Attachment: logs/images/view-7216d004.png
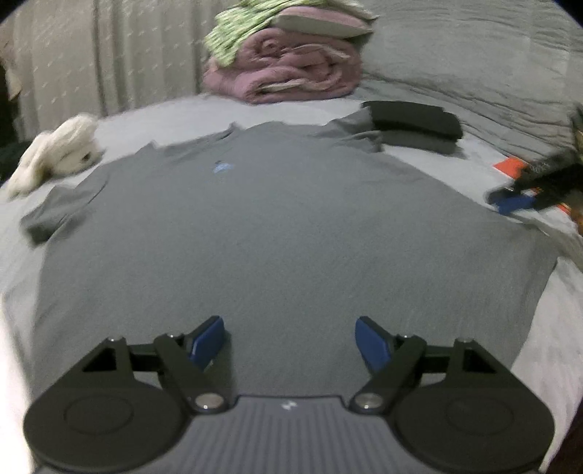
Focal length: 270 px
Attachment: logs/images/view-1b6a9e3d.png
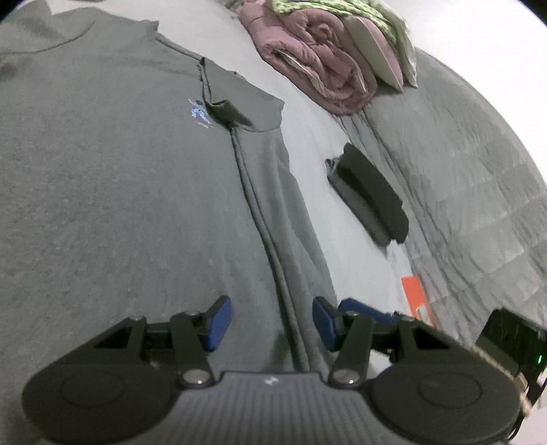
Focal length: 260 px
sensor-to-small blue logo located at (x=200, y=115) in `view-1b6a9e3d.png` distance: 0.24m
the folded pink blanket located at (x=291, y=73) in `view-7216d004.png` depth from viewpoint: 0.81m
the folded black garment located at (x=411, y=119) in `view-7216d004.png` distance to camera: 0.45m
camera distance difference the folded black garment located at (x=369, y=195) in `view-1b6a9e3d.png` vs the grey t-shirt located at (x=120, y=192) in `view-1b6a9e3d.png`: 0.32m
